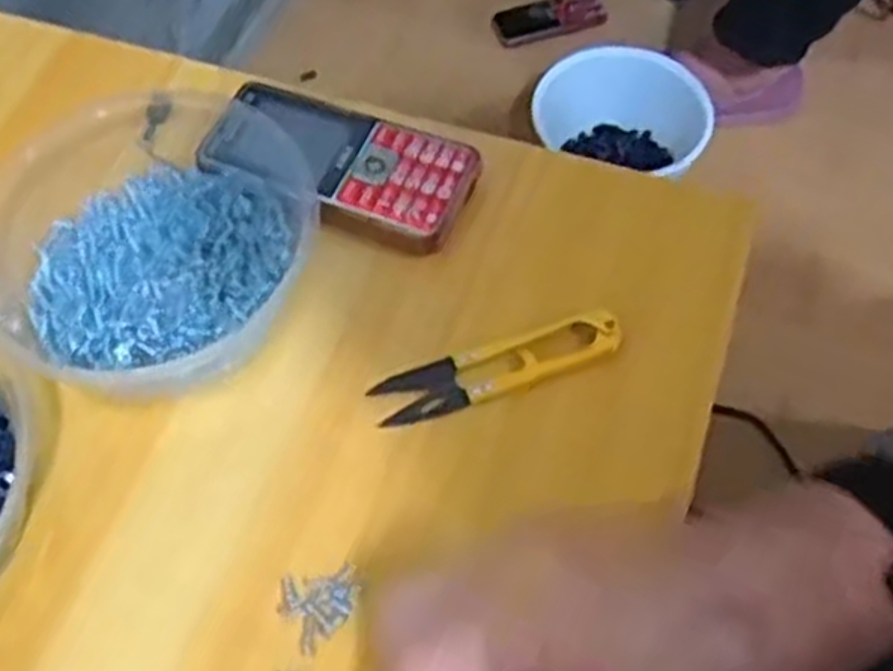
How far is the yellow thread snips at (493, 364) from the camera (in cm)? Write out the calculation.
Edges: (374, 400), (616, 319)
True size ~ 10.6 cm
Size in pixels = sqrt((616 - 374)**2 + (400 - 319)**2) = 255 px
Focal length ~ 1090 px
Depth = focal length * true size / size in pixels = 1090 * 10.6 / 255 = 45.3 cm
